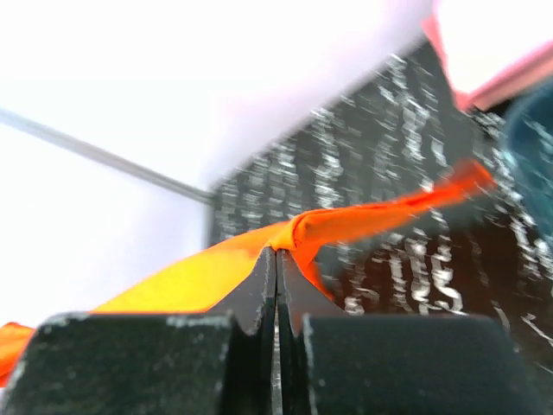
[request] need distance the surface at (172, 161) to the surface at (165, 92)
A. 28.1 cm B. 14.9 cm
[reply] A.
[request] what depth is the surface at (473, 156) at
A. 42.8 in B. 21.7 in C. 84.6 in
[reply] B.
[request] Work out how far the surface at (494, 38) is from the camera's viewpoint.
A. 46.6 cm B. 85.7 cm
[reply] A.
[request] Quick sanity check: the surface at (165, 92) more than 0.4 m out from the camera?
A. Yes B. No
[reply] A.
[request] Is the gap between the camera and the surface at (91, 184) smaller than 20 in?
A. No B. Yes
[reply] A.
